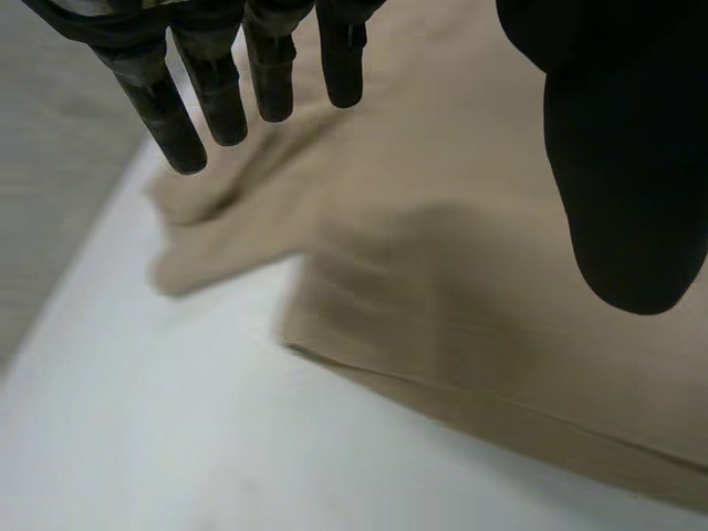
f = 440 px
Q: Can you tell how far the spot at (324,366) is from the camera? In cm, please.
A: 26.4cm
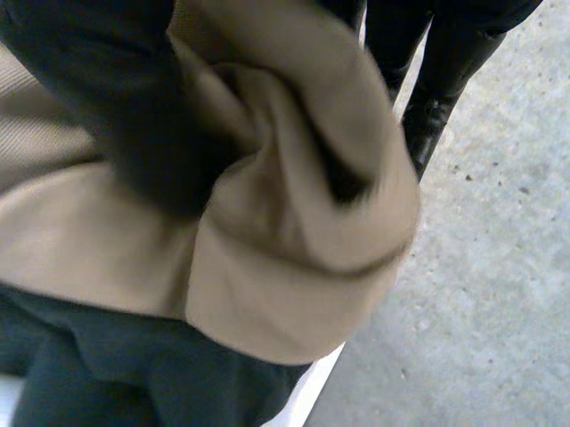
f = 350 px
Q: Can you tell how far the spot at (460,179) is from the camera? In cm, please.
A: 52.3cm
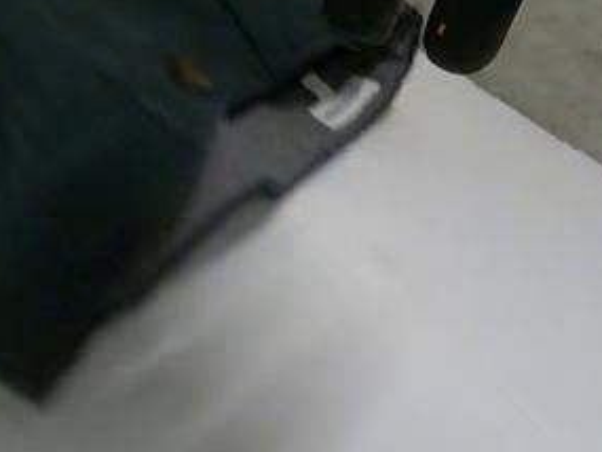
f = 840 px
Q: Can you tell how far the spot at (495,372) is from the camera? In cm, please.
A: 32.9cm
